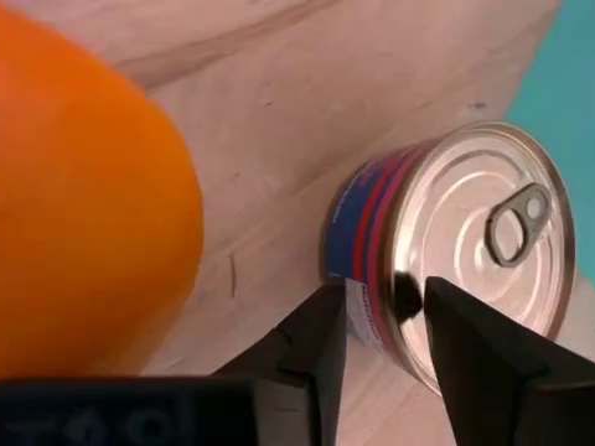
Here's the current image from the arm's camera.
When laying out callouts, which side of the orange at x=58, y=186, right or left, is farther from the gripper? left
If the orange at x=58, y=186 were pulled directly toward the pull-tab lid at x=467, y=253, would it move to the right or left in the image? right
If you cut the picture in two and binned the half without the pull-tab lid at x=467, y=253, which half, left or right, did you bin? left
